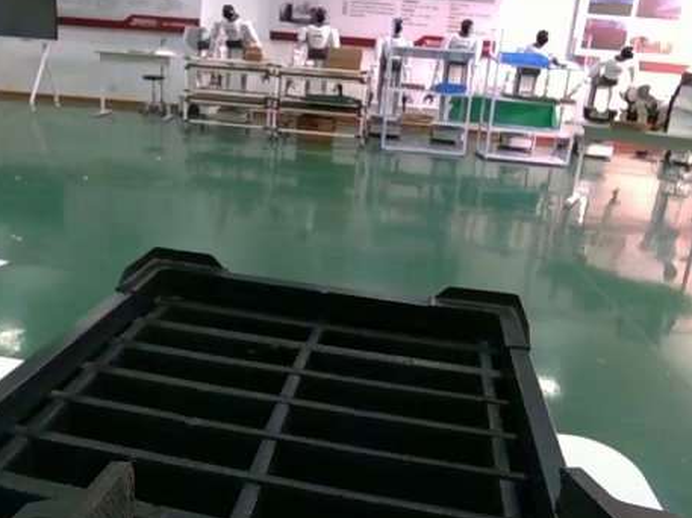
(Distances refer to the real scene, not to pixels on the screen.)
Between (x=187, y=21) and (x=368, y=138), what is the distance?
7.903 feet

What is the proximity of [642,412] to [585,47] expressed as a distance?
4995mm

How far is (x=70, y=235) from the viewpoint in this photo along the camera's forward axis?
3128 millimetres

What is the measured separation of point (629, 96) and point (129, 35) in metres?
5.22

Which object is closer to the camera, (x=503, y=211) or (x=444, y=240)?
(x=444, y=240)

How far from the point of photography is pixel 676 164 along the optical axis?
20.324ft

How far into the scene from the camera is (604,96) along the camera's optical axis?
5625 millimetres

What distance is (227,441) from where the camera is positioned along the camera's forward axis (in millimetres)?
371

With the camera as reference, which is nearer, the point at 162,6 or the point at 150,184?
the point at 150,184

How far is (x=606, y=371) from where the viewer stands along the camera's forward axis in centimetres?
235.6

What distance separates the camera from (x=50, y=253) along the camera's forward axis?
9.416ft

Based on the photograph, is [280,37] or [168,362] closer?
[168,362]

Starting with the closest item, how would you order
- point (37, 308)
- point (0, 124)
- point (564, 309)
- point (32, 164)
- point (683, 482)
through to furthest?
point (683, 482) → point (37, 308) → point (564, 309) → point (32, 164) → point (0, 124)

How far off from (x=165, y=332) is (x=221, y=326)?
0.161 feet

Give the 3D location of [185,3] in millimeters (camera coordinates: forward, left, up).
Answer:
(6342, 1785, 2837)

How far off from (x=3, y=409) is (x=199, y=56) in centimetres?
628.9

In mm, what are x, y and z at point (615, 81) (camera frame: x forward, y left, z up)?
(5416, -2433, 1613)

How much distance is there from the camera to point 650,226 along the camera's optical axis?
177.60 inches

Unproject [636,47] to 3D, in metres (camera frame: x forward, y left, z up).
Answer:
(6.016, -2.923, 2.131)

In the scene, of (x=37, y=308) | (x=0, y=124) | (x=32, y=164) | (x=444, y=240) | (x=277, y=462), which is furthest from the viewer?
(x=0, y=124)

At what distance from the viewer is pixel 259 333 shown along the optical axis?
20.01 inches

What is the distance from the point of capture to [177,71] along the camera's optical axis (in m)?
6.47

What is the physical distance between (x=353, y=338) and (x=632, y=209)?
495.3 cm
